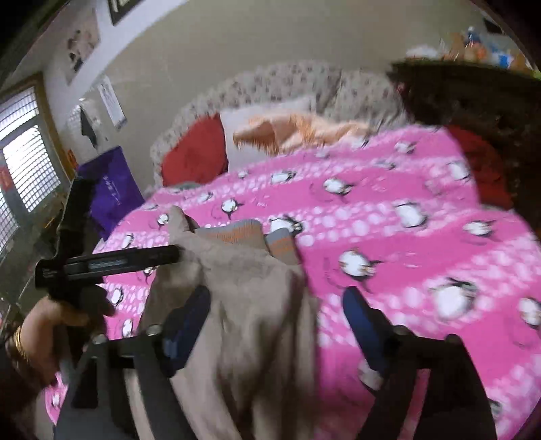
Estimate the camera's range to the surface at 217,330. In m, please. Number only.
0.179
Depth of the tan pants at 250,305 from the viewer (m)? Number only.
0.189
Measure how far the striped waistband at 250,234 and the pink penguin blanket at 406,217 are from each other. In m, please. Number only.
0.209
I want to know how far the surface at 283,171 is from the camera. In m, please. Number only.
0.404
